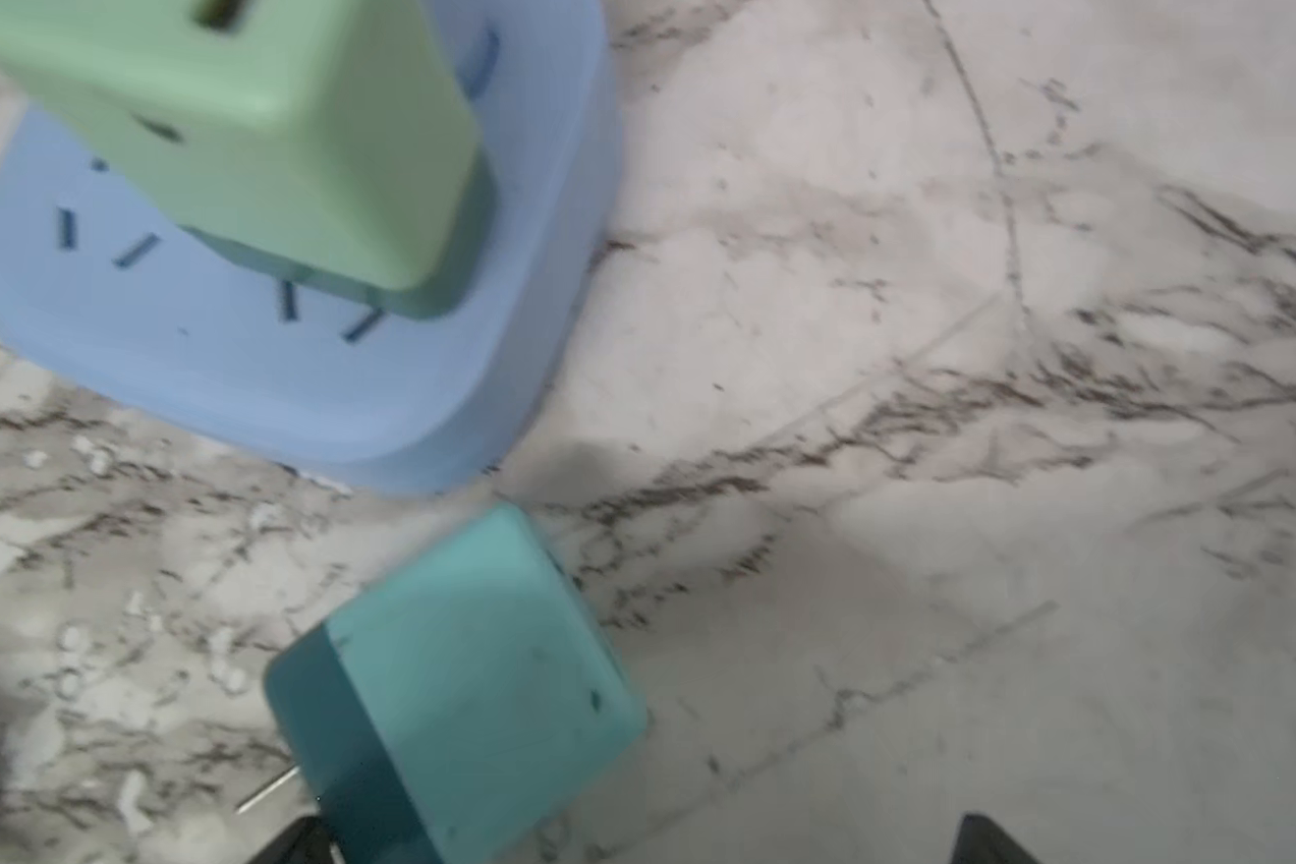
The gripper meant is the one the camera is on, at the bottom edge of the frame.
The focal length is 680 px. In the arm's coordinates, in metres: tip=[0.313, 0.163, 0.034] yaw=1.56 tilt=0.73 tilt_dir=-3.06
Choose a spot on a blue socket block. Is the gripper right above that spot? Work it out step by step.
Blue socket block: at (384, 401)
Where the gripper would land: (654, 818)
Error right in the picture ≈ -0.039 m
Error up in the picture ≈ 0.061 m
Picture right, in the arm's axes = (cos(yaw), sin(yaw)) = (cos(1.56), sin(1.56)) = (0.011, 1.000)
Picture up, in the arm's axes = (-sin(yaw), cos(yaw)) = (-1.000, 0.011)
Move = error right × picture right + error up × picture up = -0.039 × (0.011, 1.000) + 0.061 × (-1.000, 0.011) = (-0.061, -0.038) m
New position = tip + move = (0.313, 0.163) + (-0.061, -0.038) = (0.252, 0.125) m
Distance to move = √((-0.061)² + (-0.038)²) = 0.072 m
Lined up (within 0.02 m)? 0.072 ≥ 0.02, so no
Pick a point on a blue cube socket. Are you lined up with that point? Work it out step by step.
Blue cube socket: at (458, 702)
Where the gripper would land: (654, 818)
Error right in the picture ≈ -0.025 m
Error up in the picture ≈ 0.020 m
Picture right, in the arm's axes = (cos(yaw), sin(yaw)) = (cos(1.56), sin(1.56)) = (0.011, 1.000)
Picture up, in the arm's axes = (-sin(yaw), cos(yaw)) = (-1.000, 0.011)
Move = error right × picture right + error up × picture up = -0.025 × (0.011, 1.000) + 0.020 × (-1.000, 0.011) = (-0.020, -0.025) m
New position = tip + move = (0.313, 0.163) + (-0.020, -0.025) = (0.293, 0.138) m
Distance to move = √((-0.020)² + (-0.025)²) = 0.032 m
Lined up (within 0.02 m)? 0.032 ≥ 0.02, so no
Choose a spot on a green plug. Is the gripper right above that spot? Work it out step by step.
Green plug: at (207, 19)
Where the gripper would land: (654, 818)
Error right in the picture ≈ -0.036 m
Error up in the picture ≈ 0.080 m
Picture right, in the arm's axes = (cos(yaw), sin(yaw)) = (cos(1.56), sin(1.56)) = (0.011, 1.000)
Picture up, in the arm's axes = (-sin(yaw), cos(yaw)) = (-1.000, 0.011)
Move = error right × picture right + error up × picture up = -0.036 × (0.011, 1.000) + 0.080 × (-1.000, 0.011) = (-0.080, -0.035) m
New position = tip + move = (0.313, 0.163) + (-0.080, -0.035) = (0.233, 0.128) m
Distance to move = √((-0.080)² + (-0.035)²) = 0.087 m
Lined up (within 0.02 m)? 0.087 ≥ 0.02, so no
